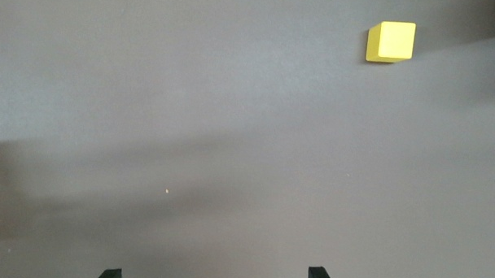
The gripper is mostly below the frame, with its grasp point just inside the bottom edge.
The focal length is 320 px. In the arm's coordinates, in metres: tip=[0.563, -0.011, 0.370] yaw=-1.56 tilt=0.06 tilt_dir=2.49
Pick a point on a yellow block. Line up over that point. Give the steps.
Yellow block: at (391, 39)
Spot straight below the gripper: (236, 158)
Error right in the image ≈ 0.227 m
Error up in the image ≈ 0.179 m
Image right, in the arm's axes = (cos(yaw), sin(yaw)) = (cos(-1.56), sin(-1.56)) = (0.011, -1.000)
Image up, in the arm's axes = (-sin(yaw), cos(yaw)) = (1.000, 0.011)
Move = error right · image right + error up · image up = 0.227 · (0.011, -1.000) + 0.179 · (1.000, 0.011) = (0.181, -0.225) m
Goal = tip + move = (0.563, -0.011) + (0.181, -0.225) = (0.744, -0.236) m
Length of the move = √(0.181² + (-0.225)²) = 0.289 m
Already lined up (within 0.02 m)? 0.289 ≥ 0.02, so no
